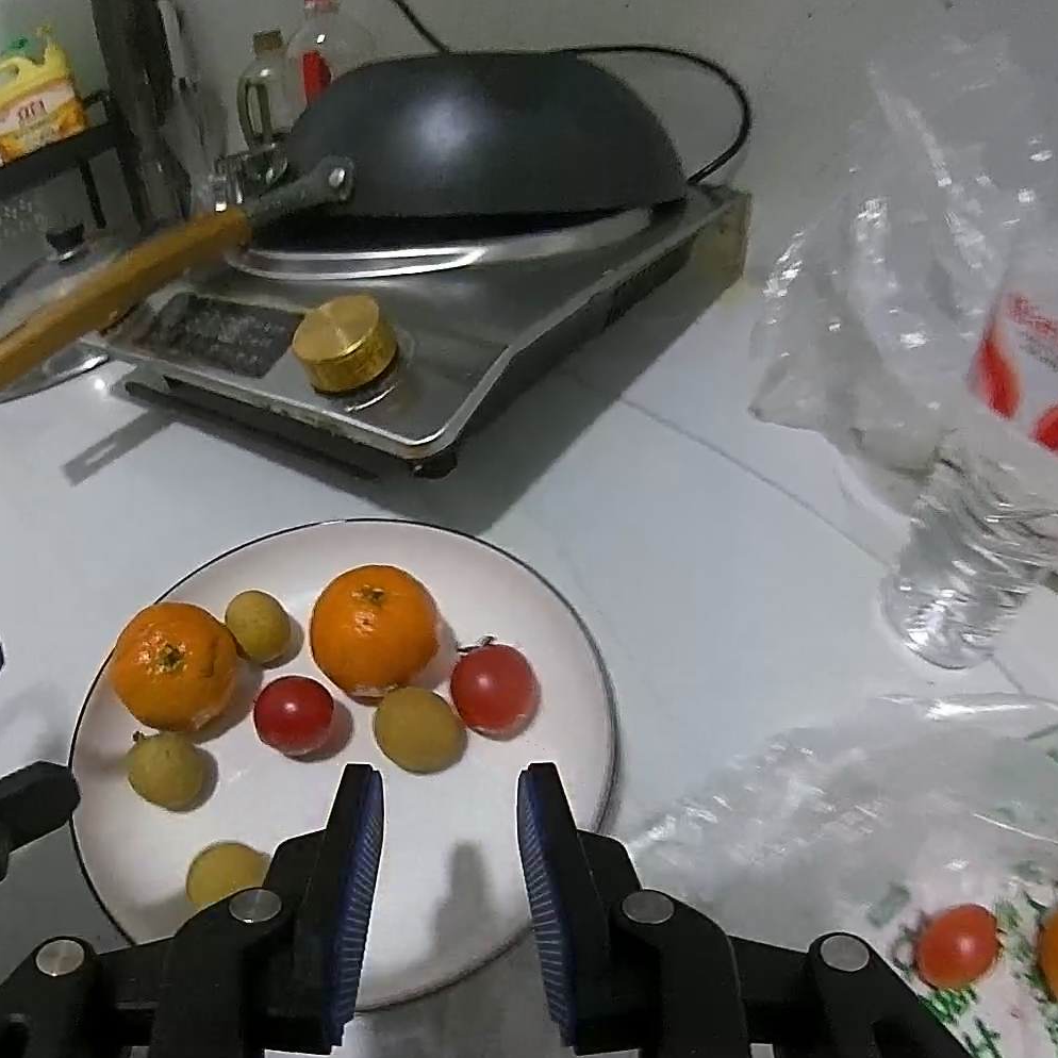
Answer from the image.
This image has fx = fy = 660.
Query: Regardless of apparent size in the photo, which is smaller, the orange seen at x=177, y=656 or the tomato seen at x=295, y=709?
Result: the tomato
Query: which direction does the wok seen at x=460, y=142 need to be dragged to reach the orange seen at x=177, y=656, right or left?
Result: left
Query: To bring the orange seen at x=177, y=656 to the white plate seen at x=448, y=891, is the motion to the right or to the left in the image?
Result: right
